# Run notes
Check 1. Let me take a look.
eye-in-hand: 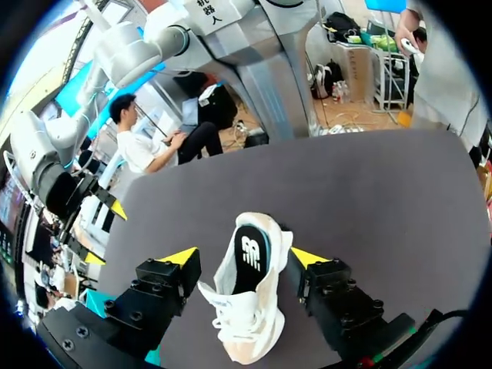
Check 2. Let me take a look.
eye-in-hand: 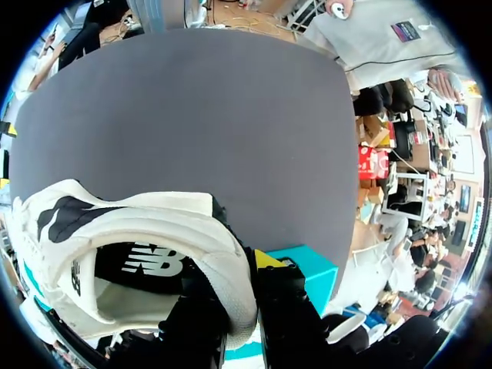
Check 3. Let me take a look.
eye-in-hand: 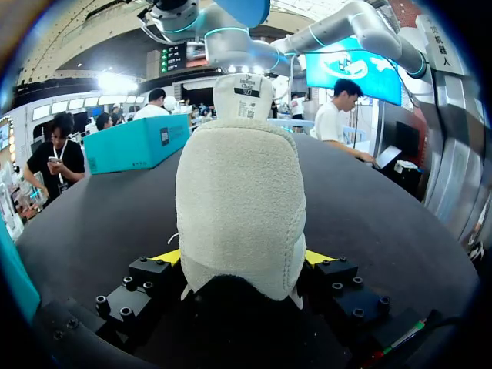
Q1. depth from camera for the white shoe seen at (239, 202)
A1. Around 6.1cm.

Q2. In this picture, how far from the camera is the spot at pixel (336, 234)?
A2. Around 16.6cm.

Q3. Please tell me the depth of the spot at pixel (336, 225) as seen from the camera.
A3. Around 18.0cm.

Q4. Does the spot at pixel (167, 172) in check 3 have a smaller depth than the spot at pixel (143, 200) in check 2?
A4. No.

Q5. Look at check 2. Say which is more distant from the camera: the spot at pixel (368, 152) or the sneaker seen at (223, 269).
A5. The spot at pixel (368, 152).

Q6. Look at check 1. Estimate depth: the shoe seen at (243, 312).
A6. Around 15.1cm.

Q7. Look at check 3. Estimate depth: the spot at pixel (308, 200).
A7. Around 24.1cm.

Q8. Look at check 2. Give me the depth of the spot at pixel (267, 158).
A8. Around 37.7cm.

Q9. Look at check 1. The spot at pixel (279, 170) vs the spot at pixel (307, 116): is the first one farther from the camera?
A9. No.

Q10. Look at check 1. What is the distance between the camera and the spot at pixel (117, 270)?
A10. Around 47.3cm.

